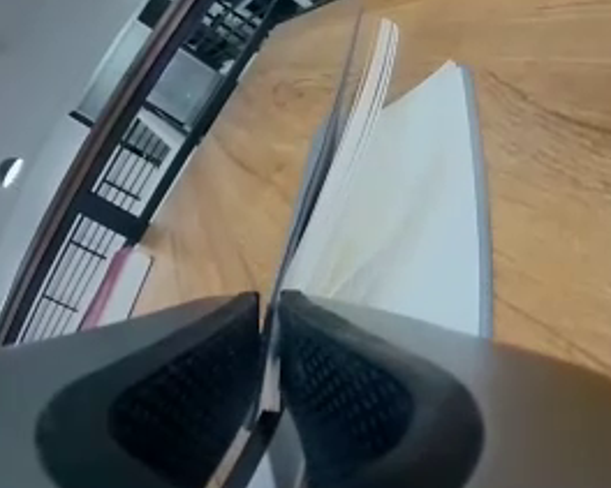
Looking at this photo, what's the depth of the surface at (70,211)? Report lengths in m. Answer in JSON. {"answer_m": 0.775}
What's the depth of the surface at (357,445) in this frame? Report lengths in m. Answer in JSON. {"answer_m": 0.088}
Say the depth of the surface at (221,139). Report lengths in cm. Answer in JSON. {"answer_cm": 62.3}
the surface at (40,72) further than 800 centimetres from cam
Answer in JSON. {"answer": false}
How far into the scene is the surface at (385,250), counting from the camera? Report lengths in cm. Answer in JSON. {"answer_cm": 20.1}
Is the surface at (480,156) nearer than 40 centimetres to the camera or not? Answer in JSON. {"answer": true}
